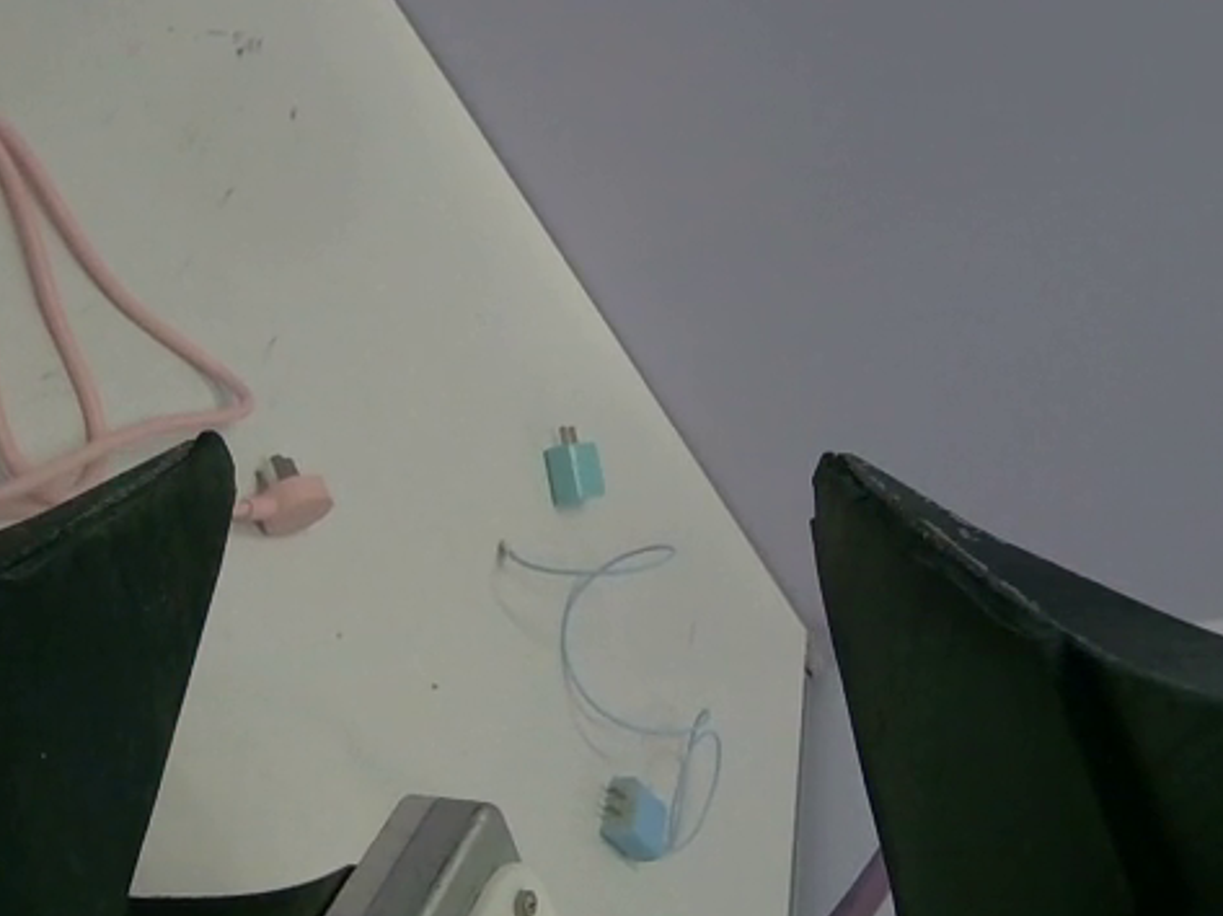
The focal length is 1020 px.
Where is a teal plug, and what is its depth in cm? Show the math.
Position in the image: (572, 461)
Opposite edges: (565, 427), (581, 506)
Apparent span = √((581 − 565)² + (506 − 427)²) = 81 px
Real span ≈ 6.3 cm
Depth = focal length × real span ÷ apparent span = 1020 × 6.3 ÷ 81 = 79.3 cm
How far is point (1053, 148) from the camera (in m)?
0.696
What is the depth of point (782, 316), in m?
0.852
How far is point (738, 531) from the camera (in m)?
1.038
